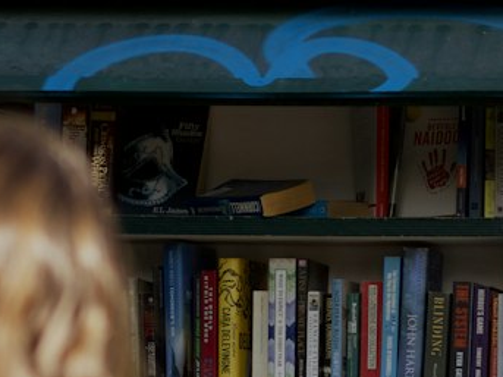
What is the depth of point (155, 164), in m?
7.055
